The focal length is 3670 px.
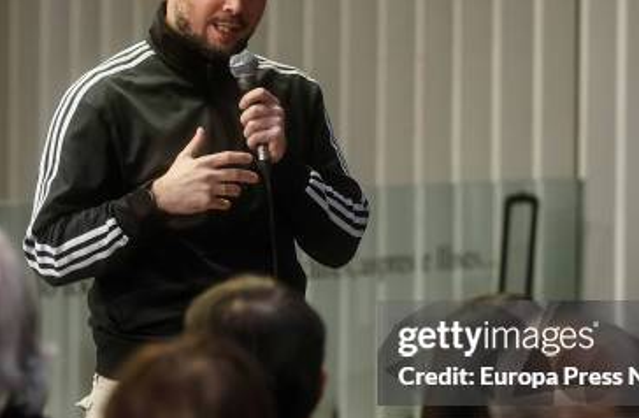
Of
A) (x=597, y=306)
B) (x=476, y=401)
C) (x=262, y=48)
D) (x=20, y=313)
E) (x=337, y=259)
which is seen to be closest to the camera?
(x=20, y=313)

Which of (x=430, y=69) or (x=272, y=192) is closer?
(x=272, y=192)

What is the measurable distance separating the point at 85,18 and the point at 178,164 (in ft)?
22.9

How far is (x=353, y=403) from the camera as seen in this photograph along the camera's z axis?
11.5 meters

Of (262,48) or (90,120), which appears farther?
(262,48)

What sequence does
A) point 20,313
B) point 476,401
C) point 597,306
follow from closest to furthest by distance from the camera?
point 20,313
point 476,401
point 597,306

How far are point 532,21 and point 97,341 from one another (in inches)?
202

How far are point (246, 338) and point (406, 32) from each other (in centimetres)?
726

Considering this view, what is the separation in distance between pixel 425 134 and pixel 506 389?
6.58m

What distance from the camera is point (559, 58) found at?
11.4 m

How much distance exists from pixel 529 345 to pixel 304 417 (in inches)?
38.5

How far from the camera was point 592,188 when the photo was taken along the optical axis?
37.4 ft

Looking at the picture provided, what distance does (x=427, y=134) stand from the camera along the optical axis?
12.0 meters

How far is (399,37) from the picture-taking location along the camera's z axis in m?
12.0

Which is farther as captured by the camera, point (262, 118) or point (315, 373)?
point (262, 118)

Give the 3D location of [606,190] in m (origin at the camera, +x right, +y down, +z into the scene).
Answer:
(0.89, -0.06, 11.37)

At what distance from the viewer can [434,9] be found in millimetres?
11838

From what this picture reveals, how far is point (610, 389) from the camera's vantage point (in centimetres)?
520

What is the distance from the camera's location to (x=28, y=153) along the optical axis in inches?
527

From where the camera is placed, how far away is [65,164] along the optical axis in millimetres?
6353

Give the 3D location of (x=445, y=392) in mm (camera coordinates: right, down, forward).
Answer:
(196, 286, 5730)

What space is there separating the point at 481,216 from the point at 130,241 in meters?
5.52

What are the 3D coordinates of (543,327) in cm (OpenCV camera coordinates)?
(35, 19, 579)
